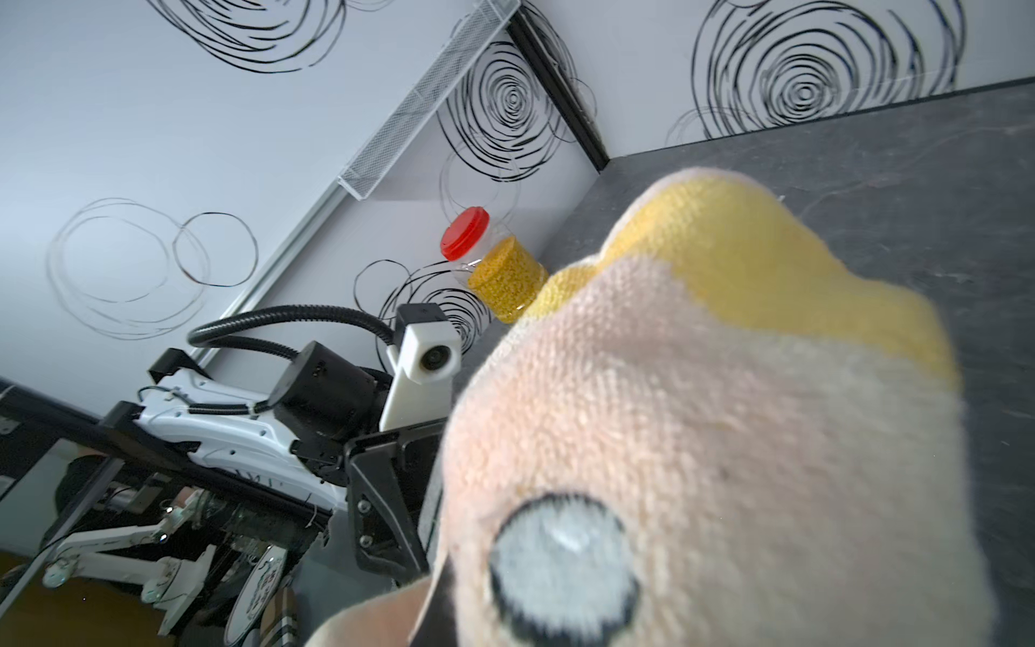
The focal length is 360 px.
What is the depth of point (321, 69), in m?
0.631
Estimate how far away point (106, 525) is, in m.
0.937
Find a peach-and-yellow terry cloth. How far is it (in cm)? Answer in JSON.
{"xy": [717, 392], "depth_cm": 5.7}
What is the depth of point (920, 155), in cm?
38.2
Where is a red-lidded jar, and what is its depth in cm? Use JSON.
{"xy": [497, 270], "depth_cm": 65.2}
